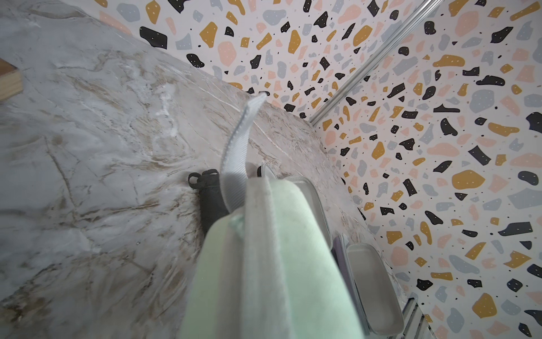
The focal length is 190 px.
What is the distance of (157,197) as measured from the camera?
10.37 inches

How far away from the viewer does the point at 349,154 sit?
0.789 meters

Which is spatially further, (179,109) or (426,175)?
(426,175)

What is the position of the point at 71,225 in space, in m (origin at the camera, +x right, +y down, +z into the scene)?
(-0.200, 0.047, 0.194)

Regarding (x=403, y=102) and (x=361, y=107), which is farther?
(x=361, y=107)

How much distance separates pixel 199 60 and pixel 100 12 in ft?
0.661

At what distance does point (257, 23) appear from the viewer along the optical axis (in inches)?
19.61

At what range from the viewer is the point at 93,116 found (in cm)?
26.3

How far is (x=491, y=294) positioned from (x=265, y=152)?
27.74 inches

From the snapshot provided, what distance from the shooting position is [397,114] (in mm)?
682

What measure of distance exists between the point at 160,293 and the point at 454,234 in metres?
0.763

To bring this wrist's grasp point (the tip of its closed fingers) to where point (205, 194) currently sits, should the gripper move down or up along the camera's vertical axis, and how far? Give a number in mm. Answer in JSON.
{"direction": "up", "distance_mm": 24}

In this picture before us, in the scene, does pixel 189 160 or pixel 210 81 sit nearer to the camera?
pixel 189 160

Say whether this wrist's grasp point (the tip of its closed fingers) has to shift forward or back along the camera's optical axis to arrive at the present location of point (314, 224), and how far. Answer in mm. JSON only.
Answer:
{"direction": "back", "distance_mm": 27}

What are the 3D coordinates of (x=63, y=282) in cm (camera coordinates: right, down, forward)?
(-18.5, 9.0, 17.2)

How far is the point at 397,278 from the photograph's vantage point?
0.651 m

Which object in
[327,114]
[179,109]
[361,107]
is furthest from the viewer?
[327,114]

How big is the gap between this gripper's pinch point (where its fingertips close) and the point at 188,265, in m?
0.190

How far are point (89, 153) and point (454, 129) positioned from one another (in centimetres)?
87.0

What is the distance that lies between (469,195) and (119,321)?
2.684 feet

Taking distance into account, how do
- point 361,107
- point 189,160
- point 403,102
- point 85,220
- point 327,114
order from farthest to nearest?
point 327,114 → point 361,107 → point 403,102 → point 189,160 → point 85,220

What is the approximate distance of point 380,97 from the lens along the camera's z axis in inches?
28.40

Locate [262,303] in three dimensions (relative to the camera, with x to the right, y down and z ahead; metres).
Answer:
(-0.001, 0.031, 0.049)

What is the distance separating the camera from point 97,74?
0.300 metres

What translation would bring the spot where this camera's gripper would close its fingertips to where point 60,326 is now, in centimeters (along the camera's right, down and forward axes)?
(-17.3, 6.7, 6.3)

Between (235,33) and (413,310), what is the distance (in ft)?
2.965

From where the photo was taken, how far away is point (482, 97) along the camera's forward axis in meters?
0.544
